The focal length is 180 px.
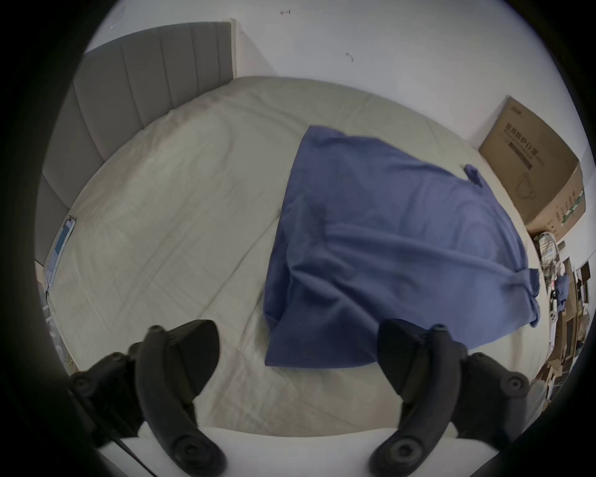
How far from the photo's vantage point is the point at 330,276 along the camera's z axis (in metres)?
0.149

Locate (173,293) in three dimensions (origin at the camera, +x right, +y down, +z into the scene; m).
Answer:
(-0.116, 0.050, 0.132)

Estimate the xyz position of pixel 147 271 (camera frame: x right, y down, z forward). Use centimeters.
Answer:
(-15.7, 3.4, 13.8)

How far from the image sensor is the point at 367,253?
0.551 feet

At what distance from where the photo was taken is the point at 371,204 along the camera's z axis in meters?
0.205

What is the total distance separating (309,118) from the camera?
323 mm

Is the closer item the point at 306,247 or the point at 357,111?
the point at 306,247

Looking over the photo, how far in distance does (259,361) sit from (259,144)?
28.7 cm

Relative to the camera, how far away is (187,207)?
182mm

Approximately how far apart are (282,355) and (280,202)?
0.153 metres

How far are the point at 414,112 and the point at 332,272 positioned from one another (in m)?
0.954

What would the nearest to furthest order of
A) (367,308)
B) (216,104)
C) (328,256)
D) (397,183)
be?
1. (367,308)
2. (328,256)
3. (397,183)
4. (216,104)

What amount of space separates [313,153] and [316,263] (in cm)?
17.7

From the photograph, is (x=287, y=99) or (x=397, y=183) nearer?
(x=397, y=183)

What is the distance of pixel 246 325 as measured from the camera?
5.02 inches

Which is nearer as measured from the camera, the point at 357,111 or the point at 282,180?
the point at 282,180

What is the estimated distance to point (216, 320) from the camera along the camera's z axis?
0.126 m

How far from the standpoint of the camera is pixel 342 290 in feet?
0.472

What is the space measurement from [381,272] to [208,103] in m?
0.608

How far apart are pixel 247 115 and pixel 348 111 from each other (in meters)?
0.267

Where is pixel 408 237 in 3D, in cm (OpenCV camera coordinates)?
(13.0, -0.2, 18.3)

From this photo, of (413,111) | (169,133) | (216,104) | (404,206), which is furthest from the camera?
(413,111)

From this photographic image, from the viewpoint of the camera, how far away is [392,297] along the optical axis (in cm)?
14.3
